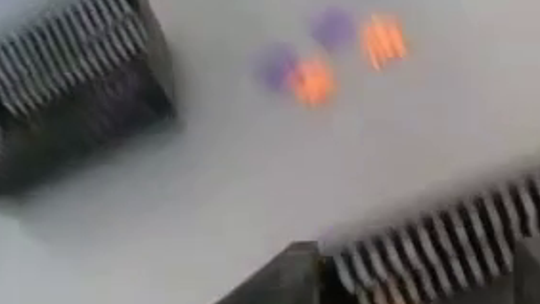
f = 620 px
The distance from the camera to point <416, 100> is 30.2 cm.
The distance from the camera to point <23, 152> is 35.2 cm.
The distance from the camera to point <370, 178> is 28.9 cm.
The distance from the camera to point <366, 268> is 21.4 cm.
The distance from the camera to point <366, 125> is 30.8 cm.
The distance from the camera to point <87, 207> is 36.9 cm.
